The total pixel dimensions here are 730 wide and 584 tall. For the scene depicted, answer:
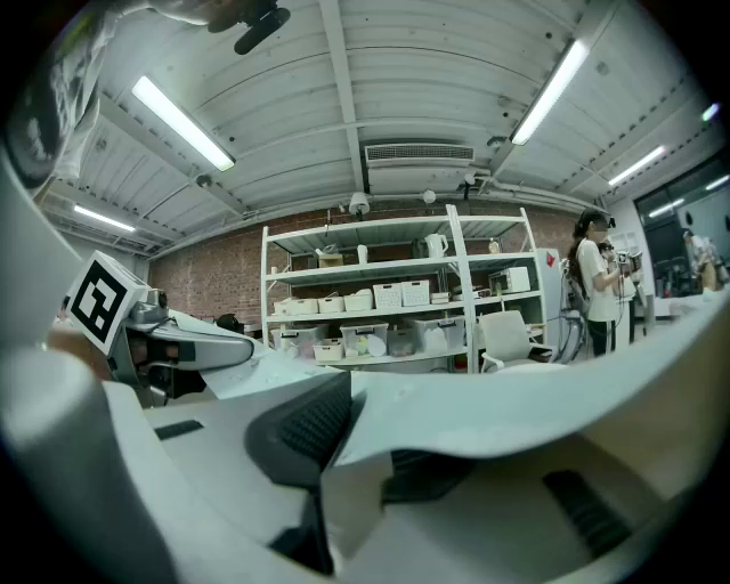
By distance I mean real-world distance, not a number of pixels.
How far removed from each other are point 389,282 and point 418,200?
1.28 metres

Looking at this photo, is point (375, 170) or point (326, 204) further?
point (326, 204)

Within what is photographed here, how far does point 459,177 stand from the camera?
1792 mm

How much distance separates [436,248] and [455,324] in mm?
734

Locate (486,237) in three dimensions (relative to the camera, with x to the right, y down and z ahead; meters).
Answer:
(1.715, -0.705, 2.056)

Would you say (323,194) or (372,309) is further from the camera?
(323,194)

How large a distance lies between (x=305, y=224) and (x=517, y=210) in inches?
134.01

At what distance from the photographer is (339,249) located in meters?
2.17

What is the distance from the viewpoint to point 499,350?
1.19 m

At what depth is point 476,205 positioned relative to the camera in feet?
7.18

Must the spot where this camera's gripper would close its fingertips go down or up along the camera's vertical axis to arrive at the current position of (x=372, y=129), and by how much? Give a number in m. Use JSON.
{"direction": "up", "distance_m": 1.759}

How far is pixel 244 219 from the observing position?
2.29m

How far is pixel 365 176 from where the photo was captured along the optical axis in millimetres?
2037

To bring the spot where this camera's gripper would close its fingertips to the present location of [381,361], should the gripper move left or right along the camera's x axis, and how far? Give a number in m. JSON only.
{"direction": "right", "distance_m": 0.156}

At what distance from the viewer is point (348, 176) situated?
2.15 metres

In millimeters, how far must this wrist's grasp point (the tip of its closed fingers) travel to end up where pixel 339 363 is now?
1450

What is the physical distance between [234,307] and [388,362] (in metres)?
2.35

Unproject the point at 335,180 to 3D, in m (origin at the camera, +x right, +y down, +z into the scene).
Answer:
(-0.404, -1.544, 2.216)

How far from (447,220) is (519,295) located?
1.06 m

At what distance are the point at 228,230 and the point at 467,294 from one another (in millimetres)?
3482

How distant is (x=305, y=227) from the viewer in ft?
7.56

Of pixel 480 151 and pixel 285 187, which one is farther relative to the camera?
pixel 285 187

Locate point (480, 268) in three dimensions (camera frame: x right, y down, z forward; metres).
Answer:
(1.546, -0.258, 2.012)

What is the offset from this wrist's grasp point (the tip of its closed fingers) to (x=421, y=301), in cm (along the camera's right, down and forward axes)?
(50.9, 6.6, 134.6)

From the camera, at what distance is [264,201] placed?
2404 millimetres
